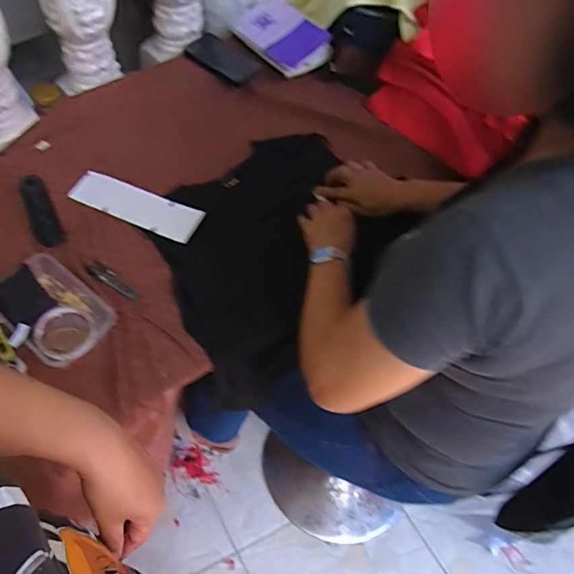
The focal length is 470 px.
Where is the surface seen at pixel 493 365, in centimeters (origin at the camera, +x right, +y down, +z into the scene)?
(19.2, 8.0, 48.5)

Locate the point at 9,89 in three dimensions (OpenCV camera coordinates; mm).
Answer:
(-484, -338, 809)

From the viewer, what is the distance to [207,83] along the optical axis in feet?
3.152

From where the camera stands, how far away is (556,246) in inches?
16.34

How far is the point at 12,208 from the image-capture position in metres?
0.724

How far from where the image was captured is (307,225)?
2.424 feet

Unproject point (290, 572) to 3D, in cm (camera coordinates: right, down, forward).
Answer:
(0.9, 68.9, 105.3)

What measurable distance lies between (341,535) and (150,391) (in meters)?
0.769

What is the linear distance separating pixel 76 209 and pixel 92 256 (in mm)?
112

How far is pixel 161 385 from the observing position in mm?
619

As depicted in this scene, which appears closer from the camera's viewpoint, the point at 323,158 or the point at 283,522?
the point at 323,158

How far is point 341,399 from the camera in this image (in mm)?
566

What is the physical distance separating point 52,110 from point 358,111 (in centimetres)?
56.4

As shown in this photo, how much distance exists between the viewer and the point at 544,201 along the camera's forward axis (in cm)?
41.0

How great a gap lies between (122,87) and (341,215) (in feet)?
1.670

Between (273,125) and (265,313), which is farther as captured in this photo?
(273,125)

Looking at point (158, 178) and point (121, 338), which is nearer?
point (121, 338)

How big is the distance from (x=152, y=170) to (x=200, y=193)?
141 mm

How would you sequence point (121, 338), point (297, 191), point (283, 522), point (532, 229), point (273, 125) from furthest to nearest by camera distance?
point (283, 522) → point (273, 125) → point (297, 191) → point (121, 338) → point (532, 229)

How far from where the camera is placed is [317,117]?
95.0 cm

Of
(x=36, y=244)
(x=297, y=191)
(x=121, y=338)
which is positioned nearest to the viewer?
(x=121, y=338)

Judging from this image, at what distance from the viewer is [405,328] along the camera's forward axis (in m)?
0.487

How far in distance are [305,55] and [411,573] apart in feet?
3.762
